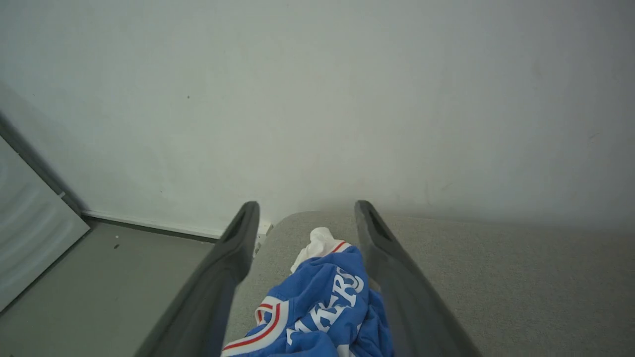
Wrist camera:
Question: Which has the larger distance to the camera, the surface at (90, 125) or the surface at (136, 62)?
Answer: The surface at (90, 125).

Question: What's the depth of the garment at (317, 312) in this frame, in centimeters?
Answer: Approx. 28 cm.

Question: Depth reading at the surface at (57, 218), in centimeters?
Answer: Approx. 99 cm.

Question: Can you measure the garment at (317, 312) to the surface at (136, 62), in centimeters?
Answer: Approx. 64 cm.

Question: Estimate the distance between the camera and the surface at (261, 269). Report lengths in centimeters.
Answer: Approx. 42 cm.

